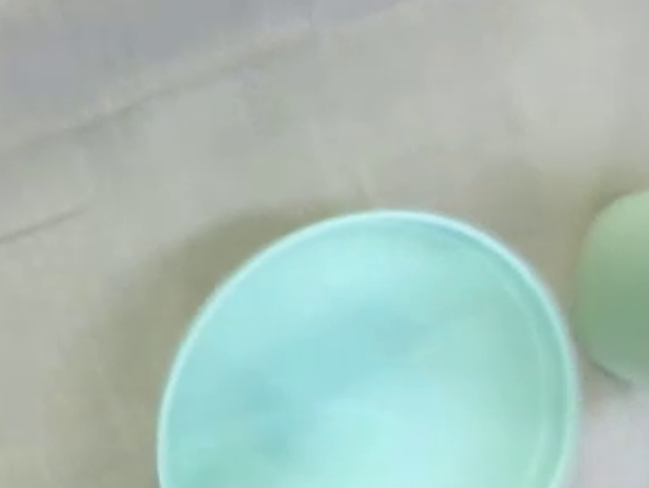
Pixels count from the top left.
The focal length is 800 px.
Checking: how far is the spot at pixel (9, 451) from the spot at pixel (100, 265) in cm? Number only.

6.3

What's the distance between the spot at pixel (94, 420) and the pale green bowl at (368, 418) in cm? Number only.

8.7

What depth would a depth sensor at the camera report for the spot at pixel (100, 265) in cm? Number only.

22.9

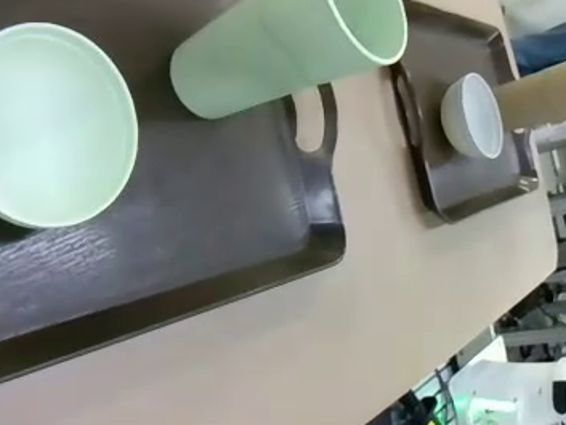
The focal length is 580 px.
Checking: how far is the spot at pixel (340, 372) from the green bowl at (44, 124) in cm? Number only.

40.7

What's the distance between the spot at pixel (353, 50) and the spot at pixel (117, 376) in cm? Number only.

27.0

What depth would a depth sensor at the camera report for the green bowl at (44, 124) in cm? Number only.

34.8

